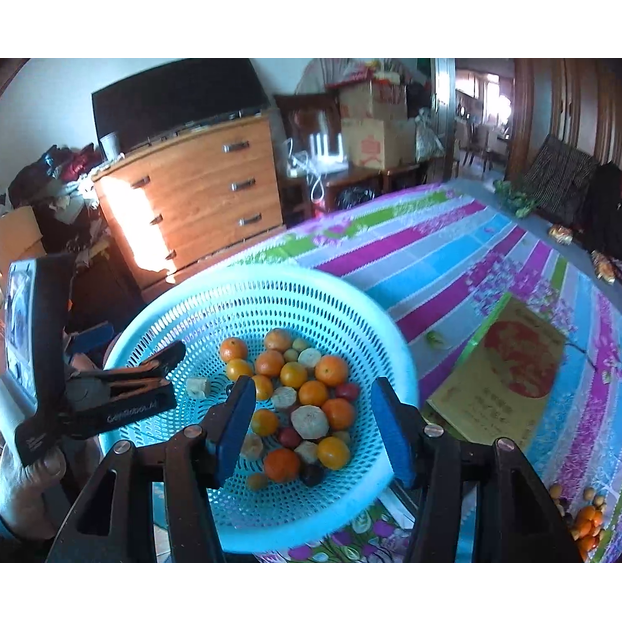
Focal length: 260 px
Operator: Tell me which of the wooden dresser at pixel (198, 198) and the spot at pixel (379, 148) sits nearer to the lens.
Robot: the wooden dresser at pixel (198, 198)
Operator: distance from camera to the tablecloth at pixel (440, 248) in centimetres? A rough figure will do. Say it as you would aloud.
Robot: fifty-five centimetres
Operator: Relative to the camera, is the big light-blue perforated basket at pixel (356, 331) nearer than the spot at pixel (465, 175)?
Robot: yes
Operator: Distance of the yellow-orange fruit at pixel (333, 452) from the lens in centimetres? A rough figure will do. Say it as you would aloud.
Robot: twenty-four centimetres
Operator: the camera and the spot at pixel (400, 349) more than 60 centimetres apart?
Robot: no
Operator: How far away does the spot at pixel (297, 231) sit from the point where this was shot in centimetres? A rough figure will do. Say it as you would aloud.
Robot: sixty-one centimetres
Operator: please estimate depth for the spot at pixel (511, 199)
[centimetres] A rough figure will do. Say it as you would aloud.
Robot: seventy centimetres
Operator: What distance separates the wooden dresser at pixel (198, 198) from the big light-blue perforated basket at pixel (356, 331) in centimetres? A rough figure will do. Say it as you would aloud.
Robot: ninety-three centimetres
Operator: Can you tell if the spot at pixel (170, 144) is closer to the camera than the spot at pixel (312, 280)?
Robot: no
